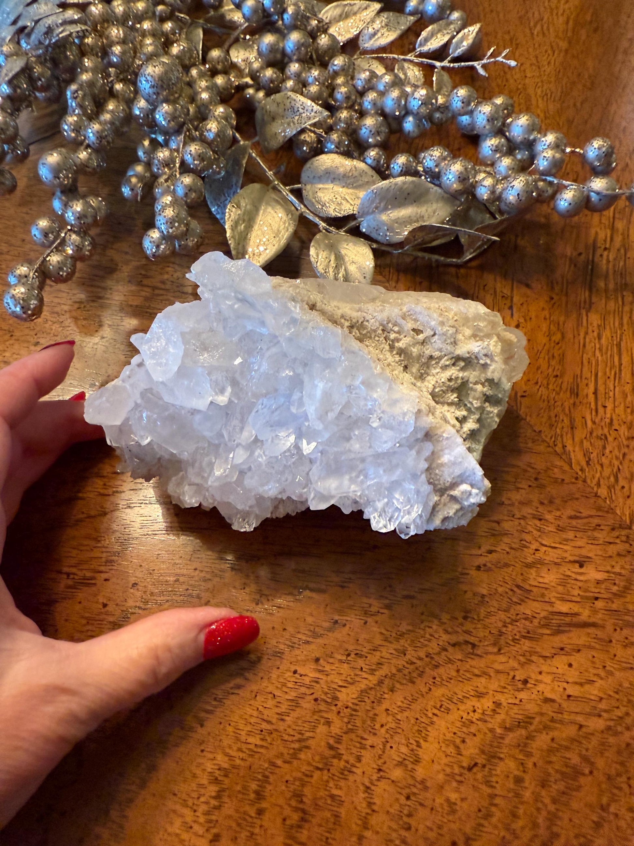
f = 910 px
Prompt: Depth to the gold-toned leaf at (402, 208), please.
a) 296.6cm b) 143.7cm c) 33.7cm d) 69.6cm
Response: c)

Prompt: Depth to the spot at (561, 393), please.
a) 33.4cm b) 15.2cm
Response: a)

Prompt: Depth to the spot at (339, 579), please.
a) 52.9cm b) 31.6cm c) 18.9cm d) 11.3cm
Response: b)

